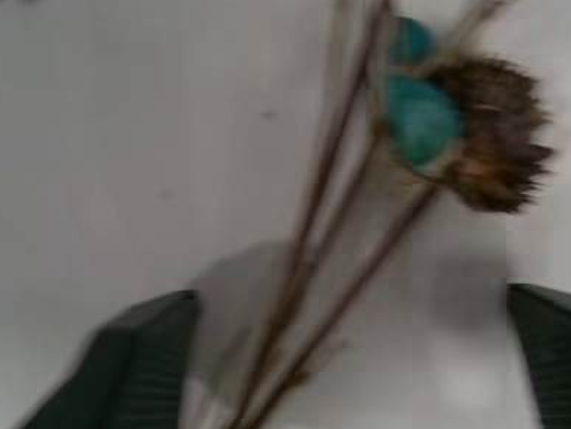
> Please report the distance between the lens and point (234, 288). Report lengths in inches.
4.1 in.
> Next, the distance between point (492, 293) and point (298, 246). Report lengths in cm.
3.7 cm.
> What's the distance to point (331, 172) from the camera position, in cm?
10.4 cm.
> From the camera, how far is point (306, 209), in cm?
10.4 cm.
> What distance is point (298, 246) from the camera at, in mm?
104 mm.
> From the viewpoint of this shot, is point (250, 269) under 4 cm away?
Nope.
